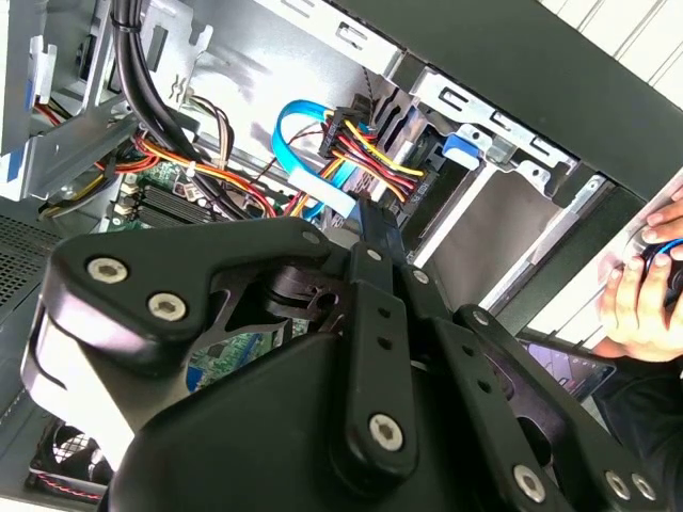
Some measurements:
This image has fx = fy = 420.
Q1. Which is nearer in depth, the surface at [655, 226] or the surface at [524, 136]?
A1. the surface at [524, 136]

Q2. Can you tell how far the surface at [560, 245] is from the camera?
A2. around 0.202 m

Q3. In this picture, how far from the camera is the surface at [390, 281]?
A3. around 0.115 m

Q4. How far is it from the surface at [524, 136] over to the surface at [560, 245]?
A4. around 0.060 m

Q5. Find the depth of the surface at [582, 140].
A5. around 0.174 m

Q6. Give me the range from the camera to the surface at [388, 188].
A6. around 0.199 m

